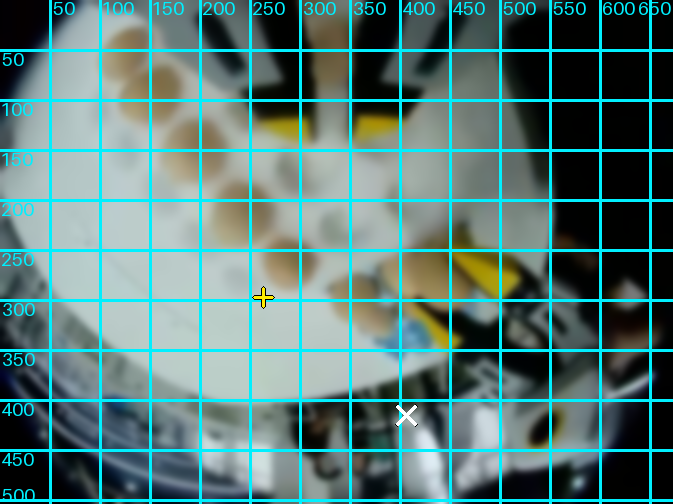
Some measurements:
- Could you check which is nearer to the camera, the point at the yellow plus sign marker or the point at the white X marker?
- The point at the yellow plus sign marker is closest.
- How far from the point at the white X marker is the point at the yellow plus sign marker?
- I'd say 196 centimeters.
